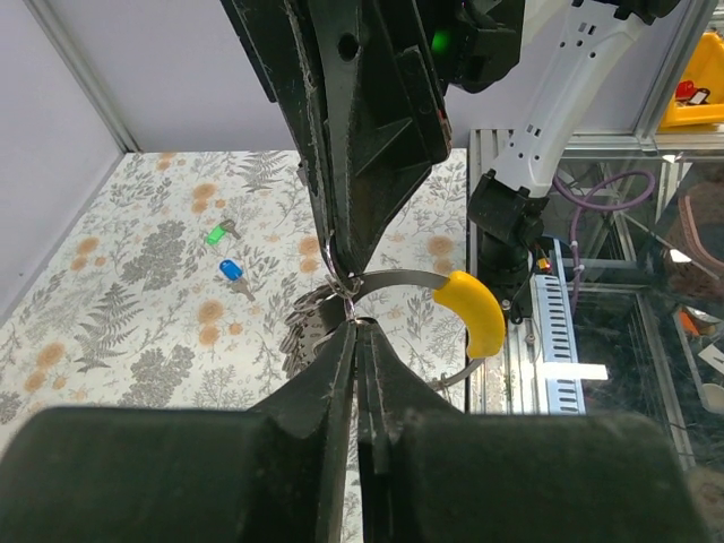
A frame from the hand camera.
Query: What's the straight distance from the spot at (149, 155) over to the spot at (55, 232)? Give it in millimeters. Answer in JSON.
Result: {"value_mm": 237}
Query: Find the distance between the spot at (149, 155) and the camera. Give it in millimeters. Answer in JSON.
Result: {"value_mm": 911}
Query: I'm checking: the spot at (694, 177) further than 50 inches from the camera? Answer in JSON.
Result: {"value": false}
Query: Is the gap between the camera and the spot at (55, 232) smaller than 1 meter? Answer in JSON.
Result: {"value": true}
